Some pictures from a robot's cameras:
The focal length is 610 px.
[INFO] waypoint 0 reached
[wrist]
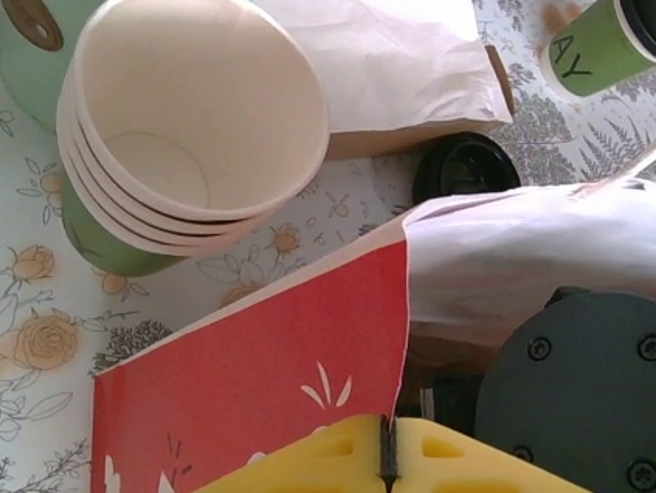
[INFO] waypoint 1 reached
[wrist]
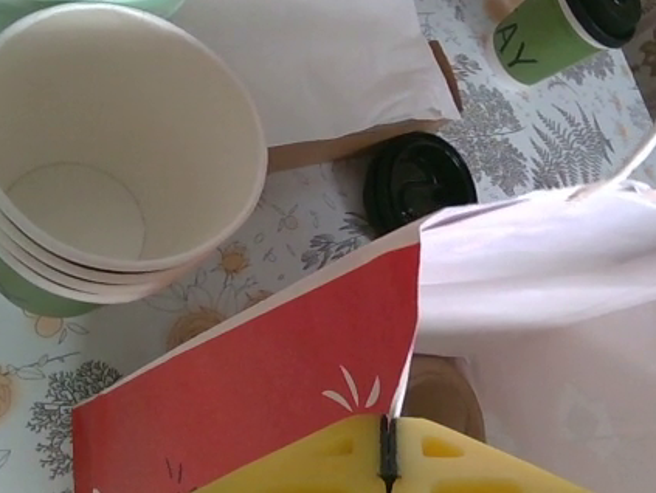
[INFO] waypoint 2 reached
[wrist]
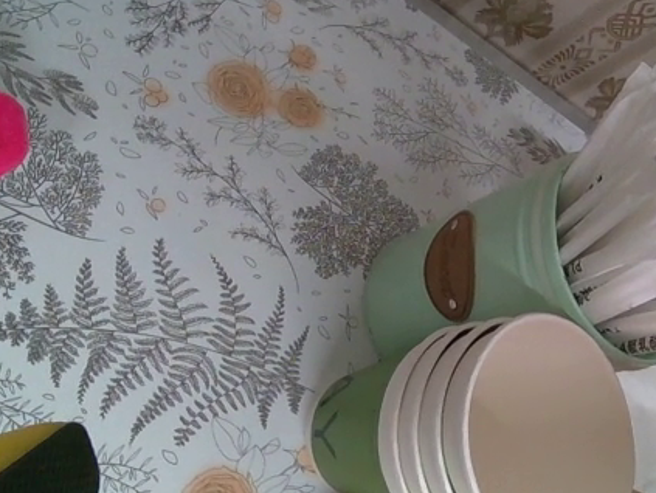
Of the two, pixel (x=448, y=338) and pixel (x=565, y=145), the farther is pixel (x=565, y=145).
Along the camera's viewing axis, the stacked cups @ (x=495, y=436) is 9.4 inches out.
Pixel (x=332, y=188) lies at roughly 15.4 inches from the camera.
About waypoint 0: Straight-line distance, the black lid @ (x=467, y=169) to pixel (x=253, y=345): 12.8 inches.
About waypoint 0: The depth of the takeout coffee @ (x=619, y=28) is 18.4 inches.
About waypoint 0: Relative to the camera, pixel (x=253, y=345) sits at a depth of 5.9 inches.
